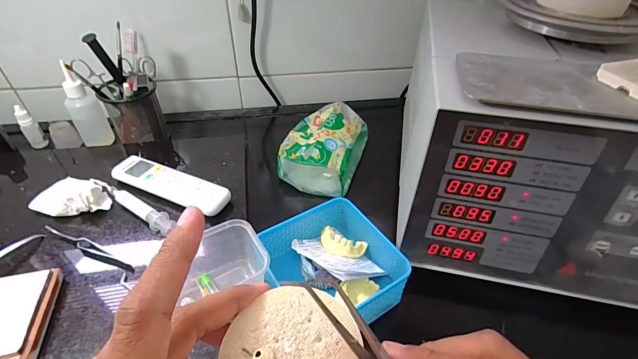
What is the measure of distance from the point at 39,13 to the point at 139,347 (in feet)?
2.700

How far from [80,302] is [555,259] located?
1.645 feet

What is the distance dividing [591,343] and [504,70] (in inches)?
14.50

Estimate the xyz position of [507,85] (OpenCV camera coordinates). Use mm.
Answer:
(159, -79, 283)

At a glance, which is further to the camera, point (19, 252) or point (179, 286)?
point (19, 252)

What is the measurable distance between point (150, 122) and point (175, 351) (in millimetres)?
519

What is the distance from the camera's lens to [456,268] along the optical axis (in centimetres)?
38.0

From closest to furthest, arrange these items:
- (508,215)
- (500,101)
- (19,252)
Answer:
(500,101) → (508,215) → (19,252)

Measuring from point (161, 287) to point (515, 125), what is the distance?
0.293 m

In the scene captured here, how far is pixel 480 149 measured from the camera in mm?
307

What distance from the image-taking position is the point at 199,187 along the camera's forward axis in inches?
18.13

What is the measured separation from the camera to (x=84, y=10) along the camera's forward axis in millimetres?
745

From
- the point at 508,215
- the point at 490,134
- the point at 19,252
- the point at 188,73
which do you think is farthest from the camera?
the point at 188,73

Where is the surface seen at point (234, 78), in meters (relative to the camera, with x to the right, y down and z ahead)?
(-0.170, -0.203, 0.677)

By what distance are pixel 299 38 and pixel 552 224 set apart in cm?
61.4

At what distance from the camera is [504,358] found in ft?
0.484

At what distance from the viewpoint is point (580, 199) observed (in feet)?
1.015

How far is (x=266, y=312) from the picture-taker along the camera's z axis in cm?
17.3

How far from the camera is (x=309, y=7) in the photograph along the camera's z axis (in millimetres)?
721

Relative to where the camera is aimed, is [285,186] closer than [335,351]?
No

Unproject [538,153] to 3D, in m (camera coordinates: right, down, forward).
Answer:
(0.195, -0.023, 0.297)

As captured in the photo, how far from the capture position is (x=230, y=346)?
16.1 cm

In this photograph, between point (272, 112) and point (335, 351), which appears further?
point (272, 112)
